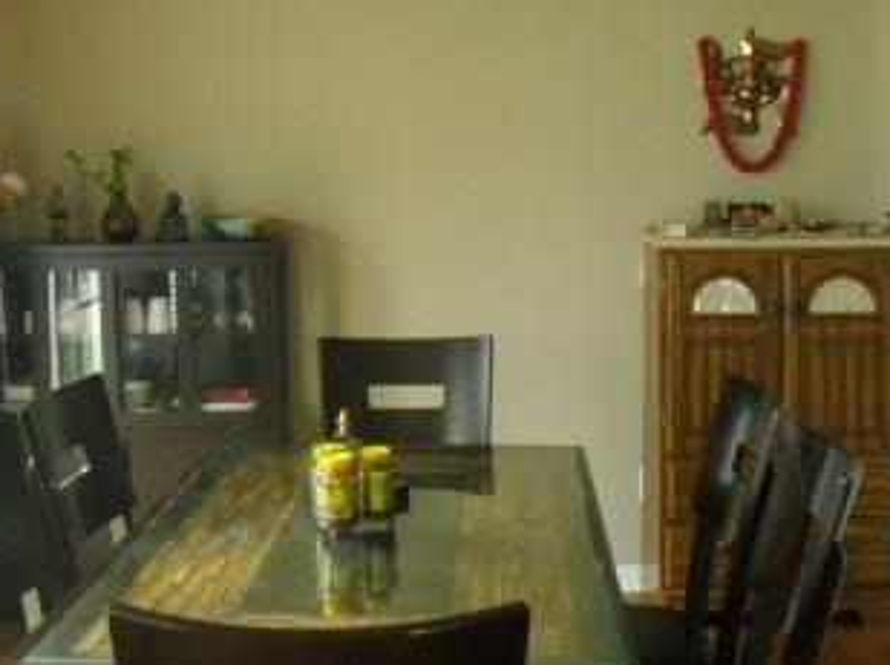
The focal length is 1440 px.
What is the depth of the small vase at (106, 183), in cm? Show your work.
Opposite edges: (111, 147), (123, 243)
Actual span ≈ 30.3 cm
Span in the image = √((123 - 111)² + (243 - 147)²) = 97 px
Depth = focal length × actual span / span in the image = 1440 × 30.3 / 97 = 449.8 cm
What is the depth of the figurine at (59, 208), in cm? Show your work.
Opposite edges: (58, 183), (58, 242)
Actual span ≈ 18.6 cm
Span in the image = 242 - 183 = 59 px
Depth = focal length × actual span / span in the image = 1440 × 18.6 / 59 = 454.0 cm
